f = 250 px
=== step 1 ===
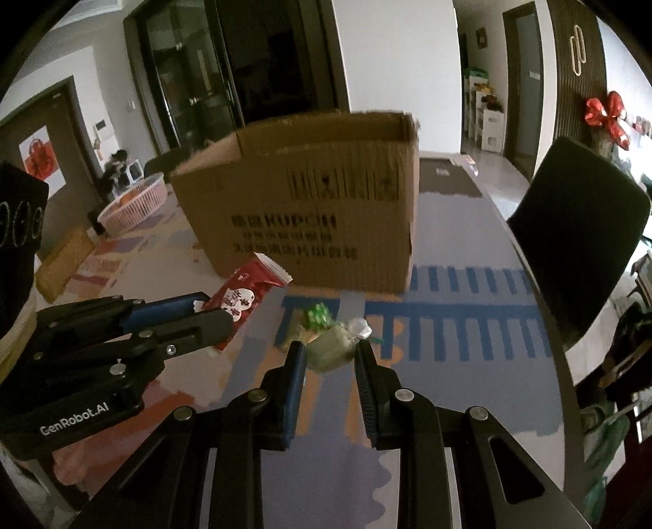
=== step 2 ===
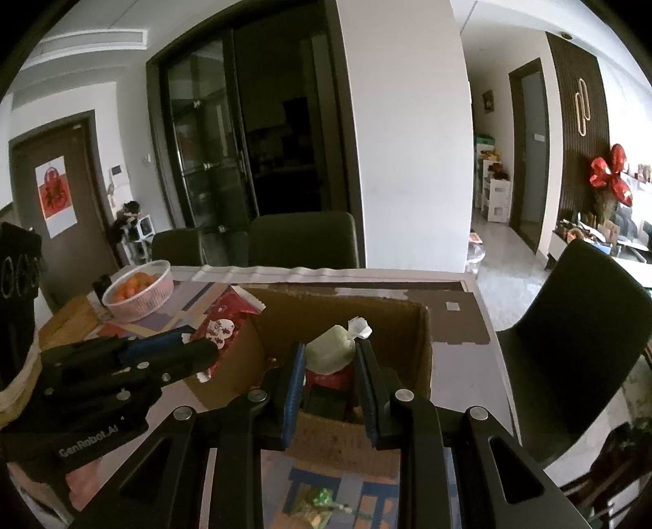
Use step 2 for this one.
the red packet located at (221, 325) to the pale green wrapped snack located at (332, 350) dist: 0.073 m
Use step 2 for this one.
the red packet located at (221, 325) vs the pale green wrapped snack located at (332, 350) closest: The pale green wrapped snack
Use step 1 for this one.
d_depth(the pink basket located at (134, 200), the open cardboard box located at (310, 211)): 0.301 m
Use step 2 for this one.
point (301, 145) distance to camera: 1.434 m
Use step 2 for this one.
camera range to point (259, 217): 0.827 m
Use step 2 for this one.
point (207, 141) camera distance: 1.461 m
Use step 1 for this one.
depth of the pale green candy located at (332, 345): 0.120 m
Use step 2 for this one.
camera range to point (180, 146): 1.521 m
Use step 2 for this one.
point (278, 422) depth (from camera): 0.070 m
